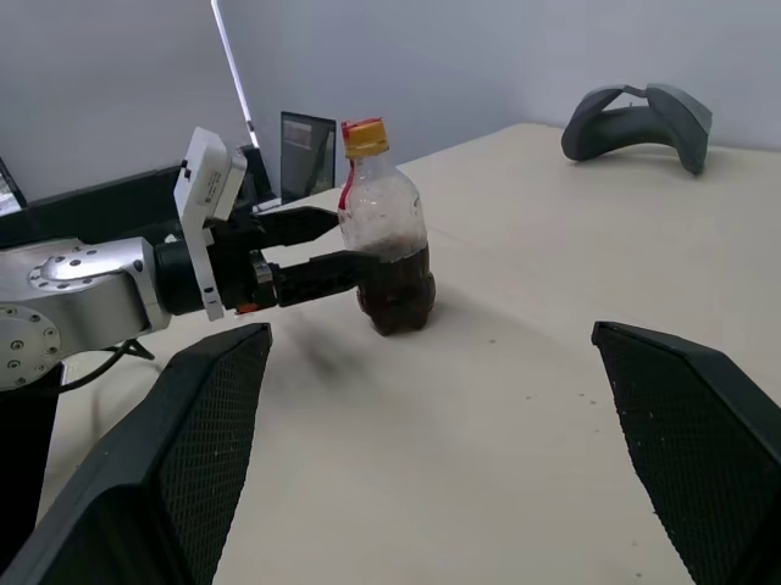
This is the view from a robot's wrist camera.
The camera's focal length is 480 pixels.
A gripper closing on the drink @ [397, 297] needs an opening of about 0.06m.
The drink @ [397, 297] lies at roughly 0.35m from the camera.
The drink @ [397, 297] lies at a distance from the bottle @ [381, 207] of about 0.07m.
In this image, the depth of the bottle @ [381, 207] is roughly 0.33m.
